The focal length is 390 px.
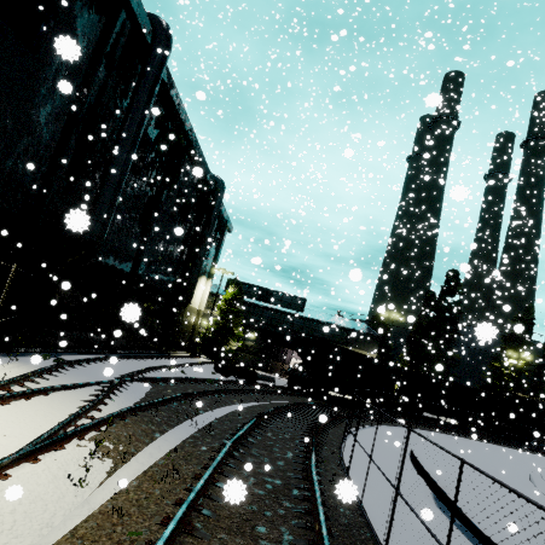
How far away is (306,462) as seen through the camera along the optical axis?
9982mm

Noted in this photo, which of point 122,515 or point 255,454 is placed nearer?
point 122,515

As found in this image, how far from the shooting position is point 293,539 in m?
5.71

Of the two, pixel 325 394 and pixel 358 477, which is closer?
pixel 358 477

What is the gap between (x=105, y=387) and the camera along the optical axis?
12133 mm

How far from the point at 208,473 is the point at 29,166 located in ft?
28.9

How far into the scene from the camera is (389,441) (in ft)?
66.1

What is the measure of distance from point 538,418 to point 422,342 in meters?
15.5

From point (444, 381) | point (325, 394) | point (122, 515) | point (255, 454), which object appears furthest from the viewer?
point (444, 381)

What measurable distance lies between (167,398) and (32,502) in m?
8.01

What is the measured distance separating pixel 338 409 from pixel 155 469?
20951 millimetres

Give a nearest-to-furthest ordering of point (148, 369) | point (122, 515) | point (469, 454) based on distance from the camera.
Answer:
point (122, 515) → point (148, 369) → point (469, 454)

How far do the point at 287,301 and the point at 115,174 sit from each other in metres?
35.8

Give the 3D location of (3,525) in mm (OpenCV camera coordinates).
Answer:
(-3019, 2838, 4221)

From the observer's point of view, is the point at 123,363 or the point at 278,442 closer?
the point at 278,442

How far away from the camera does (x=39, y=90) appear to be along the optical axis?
14.0 metres

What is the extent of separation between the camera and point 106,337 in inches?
937

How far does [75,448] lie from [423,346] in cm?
5143

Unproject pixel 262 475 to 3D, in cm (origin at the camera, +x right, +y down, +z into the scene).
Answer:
(-22, 443, 826)

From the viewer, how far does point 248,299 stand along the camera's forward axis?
5030 cm

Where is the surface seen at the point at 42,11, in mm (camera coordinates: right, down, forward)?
(-7938, -8970, 13554)

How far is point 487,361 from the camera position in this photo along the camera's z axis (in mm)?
52662

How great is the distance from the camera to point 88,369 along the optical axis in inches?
579
